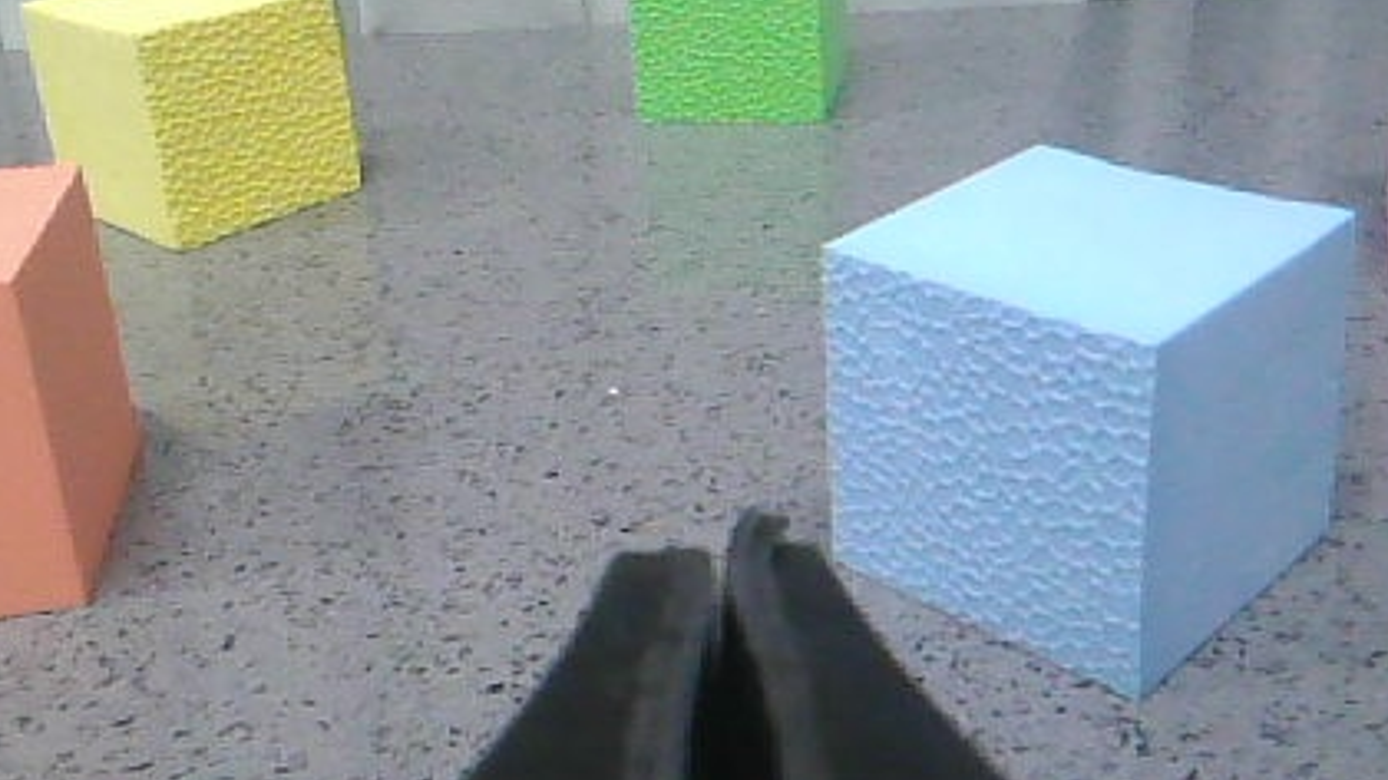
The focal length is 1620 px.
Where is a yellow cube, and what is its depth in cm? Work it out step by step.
Location: (193, 84)
Edges: (50, 136), (345, 74)
Size in pixels = √((345 − 50)² + (136 − 74)²) = 301 px
True size ≈ 8.4 cm
Distance = focal length × true size ÷ size in pixels = 1620 × 8.4 ÷ 301 = 45.2 cm
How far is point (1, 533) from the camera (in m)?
0.275
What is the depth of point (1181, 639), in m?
0.248
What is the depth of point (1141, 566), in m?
0.233
